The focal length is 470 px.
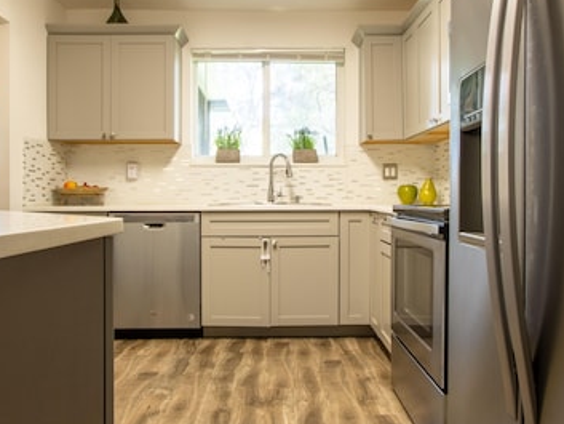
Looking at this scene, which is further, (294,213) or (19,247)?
(294,213)

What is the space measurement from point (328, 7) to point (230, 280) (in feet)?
7.66

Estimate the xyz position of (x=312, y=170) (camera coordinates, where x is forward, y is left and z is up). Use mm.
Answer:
(3941, -247, 353)

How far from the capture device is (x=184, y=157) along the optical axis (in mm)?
3928

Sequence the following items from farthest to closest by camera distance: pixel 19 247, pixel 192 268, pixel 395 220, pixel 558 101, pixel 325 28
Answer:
1. pixel 325 28
2. pixel 192 268
3. pixel 395 220
4. pixel 558 101
5. pixel 19 247

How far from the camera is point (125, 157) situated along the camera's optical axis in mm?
3921

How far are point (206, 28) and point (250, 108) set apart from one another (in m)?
0.75

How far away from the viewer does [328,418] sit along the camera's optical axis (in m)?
2.10

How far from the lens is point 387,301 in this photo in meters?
2.87

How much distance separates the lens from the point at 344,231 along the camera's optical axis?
132 inches

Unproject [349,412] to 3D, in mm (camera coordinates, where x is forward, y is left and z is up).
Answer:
(2168, -295, -886)

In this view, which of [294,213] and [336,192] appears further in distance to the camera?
[336,192]

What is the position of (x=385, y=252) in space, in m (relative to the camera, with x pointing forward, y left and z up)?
(2.88, -0.62, -0.23)

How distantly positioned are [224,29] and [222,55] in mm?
209

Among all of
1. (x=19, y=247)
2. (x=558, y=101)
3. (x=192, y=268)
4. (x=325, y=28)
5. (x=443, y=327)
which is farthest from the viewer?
(x=325, y=28)

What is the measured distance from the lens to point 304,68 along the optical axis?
400cm

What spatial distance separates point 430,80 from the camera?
2.92 m

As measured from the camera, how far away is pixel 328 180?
3.94 meters

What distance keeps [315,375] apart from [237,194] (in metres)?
1.76

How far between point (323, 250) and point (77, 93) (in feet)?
7.32

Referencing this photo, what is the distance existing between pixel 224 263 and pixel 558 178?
2759mm

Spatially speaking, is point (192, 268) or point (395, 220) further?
point (192, 268)

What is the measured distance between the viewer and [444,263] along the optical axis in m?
1.63
